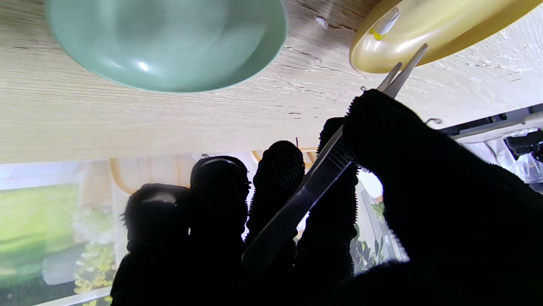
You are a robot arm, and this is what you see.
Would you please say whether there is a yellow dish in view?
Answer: Yes, there is.
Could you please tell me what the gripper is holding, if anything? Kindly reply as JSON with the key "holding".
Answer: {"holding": "metal tweezers"}
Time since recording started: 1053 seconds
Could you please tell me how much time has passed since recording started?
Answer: 1053 seconds
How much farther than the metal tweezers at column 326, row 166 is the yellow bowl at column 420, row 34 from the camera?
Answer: 6.6 cm.
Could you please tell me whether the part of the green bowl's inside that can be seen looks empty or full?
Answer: It looks empty.
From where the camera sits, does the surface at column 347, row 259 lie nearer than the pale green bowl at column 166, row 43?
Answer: Yes.
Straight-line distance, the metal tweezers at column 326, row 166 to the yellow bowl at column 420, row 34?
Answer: 13.6 cm.
